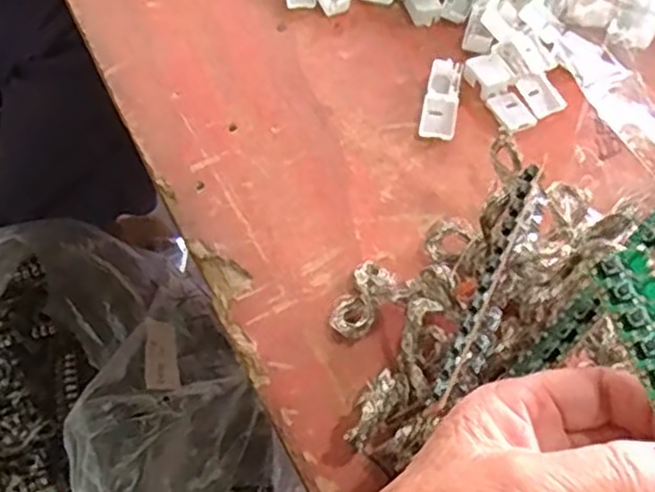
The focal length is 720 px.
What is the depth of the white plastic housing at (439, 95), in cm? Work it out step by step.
Edge pixels: (447, 58), (434, 139)
Actual size ≈ 4.9 cm
Apparent size = sqrt((447 - 434)^2 + (139 - 58)^2) = 82 px
Distance from the camera = focal length * actual size / apparent size = 720 * 4.9 / 82 = 43.0 cm
